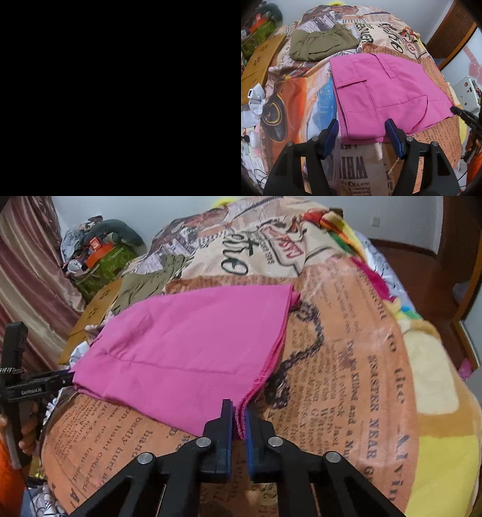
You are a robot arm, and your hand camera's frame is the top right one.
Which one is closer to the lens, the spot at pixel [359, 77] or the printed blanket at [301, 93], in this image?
That would be the spot at pixel [359, 77].
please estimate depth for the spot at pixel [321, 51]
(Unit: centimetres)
Estimated at 27 cm.
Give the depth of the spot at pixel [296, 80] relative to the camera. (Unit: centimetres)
It's about 22 cm away.
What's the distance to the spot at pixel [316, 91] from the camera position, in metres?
I'd say 0.19 m.
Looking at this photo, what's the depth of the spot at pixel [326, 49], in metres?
That's 0.28 m.
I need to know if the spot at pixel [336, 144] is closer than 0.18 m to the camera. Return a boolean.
True
